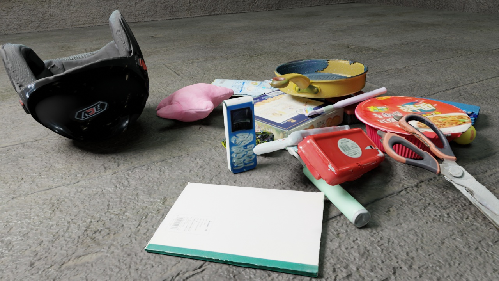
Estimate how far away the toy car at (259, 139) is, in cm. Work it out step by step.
Edge pixels: (222, 145), (273, 135)
Physical size across the line of sight: about 9.7 cm
Size in pixels = sqrt((273 - 222)^2 + (145 - 135)^2) = 52 px
Focal length: about 360 px
Depth = focal length * physical size / size in pixels = 360 * 9.7 / 52 = 67.2 cm
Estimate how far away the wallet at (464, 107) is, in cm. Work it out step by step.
Edge pixels: (422, 97), (473, 124)
Physical size across the line of sight: about 12.3 cm
Size in pixels = sqrt((473 - 422)^2 + (124 - 97)^2) = 58 px
Depth = focal length * physical size / size in pixels = 360 * 12.3 / 58 = 76.3 cm
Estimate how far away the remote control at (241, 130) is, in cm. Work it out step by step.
Edge pixels: (237, 97), (242, 171)
Physical size across the line of sight: about 12.1 cm
Size in pixels = sqrt((242 - 237)^2 + (171 - 97)^2) = 74 px
Depth = focal length * physical size / size in pixels = 360 * 12.1 / 74 = 58.9 cm
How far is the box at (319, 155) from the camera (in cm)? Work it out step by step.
Edge pixels: (255, 153), (369, 137)
Physical size across the line of sight: about 18.0 cm
Size in pixels = sqrt((369 - 255)^2 + (153 - 137)^2) = 115 px
Depth = focal length * physical size / size in pixels = 360 * 18.0 / 115 = 56.3 cm
